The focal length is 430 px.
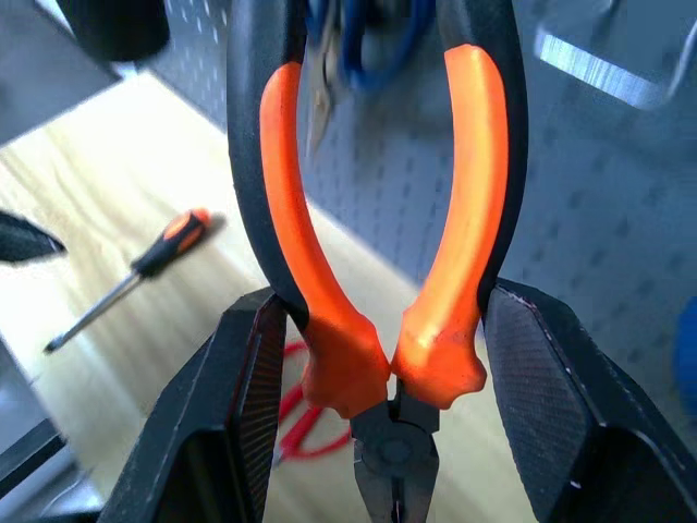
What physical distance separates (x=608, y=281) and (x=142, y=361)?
0.351m

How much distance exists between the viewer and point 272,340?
0.085 metres

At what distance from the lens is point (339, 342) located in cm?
9.2

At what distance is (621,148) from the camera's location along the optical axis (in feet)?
0.590

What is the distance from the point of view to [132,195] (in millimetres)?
453

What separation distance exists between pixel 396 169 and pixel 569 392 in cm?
26.3

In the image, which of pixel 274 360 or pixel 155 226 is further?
pixel 155 226

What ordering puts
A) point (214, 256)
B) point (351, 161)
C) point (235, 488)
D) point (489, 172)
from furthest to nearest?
point (214, 256)
point (351, 161)
point (489, 172)
point (235, 488)

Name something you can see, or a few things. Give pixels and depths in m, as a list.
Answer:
- joint (386, 420): 0.097 m
- orange-handled screwdriver (163, 245): 0.398 m

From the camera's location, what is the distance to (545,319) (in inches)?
2.93

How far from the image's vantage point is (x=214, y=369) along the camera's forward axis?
68mm

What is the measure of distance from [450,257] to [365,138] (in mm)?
246

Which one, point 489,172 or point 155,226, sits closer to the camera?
point 489,172

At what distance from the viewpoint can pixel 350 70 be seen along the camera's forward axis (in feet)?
0.717

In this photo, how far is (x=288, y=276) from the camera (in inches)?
3.36

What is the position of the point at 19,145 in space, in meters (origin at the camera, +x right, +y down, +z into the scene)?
(-0.388, -0.132, 0.501)

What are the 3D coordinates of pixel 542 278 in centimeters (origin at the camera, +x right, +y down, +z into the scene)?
(12.5, 1.3, 27.2)

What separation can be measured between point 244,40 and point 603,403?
0.082 meters
